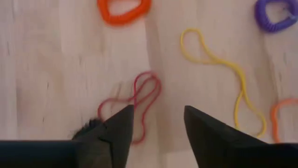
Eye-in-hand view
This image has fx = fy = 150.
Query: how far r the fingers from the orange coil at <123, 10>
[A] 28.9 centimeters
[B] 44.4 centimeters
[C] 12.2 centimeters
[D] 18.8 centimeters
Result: C
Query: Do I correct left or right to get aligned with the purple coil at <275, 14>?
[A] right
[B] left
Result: A
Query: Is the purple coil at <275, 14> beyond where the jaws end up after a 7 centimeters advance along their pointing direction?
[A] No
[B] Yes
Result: B
